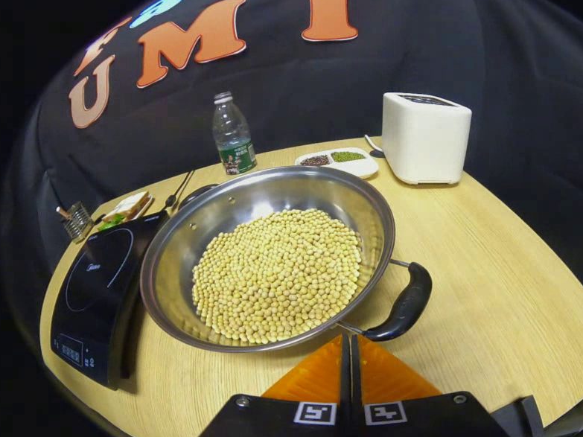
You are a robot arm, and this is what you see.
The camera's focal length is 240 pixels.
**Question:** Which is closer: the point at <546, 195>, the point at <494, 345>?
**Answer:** The point at <494, 345>

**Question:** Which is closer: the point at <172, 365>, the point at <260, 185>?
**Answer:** The point at <172, 365>

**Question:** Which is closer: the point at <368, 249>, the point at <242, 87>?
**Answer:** The point at <368, 249>

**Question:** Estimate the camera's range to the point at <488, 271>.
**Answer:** ~17.9 centimetres

